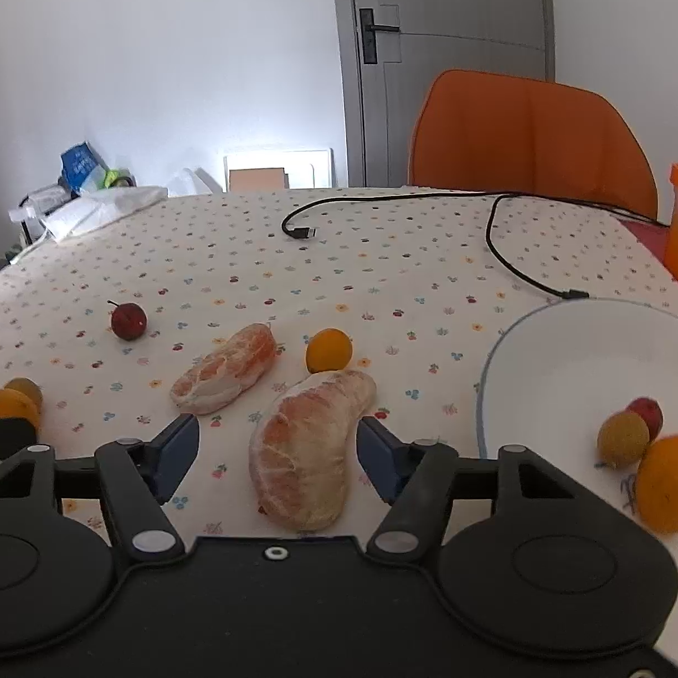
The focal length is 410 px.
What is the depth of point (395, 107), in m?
1.419
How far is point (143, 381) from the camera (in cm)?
23.2
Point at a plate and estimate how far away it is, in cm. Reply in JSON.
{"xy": [570, 364], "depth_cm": 17.3}
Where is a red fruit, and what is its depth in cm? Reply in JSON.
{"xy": [127, 319], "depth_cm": 26.1}
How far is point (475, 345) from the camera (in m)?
0.226
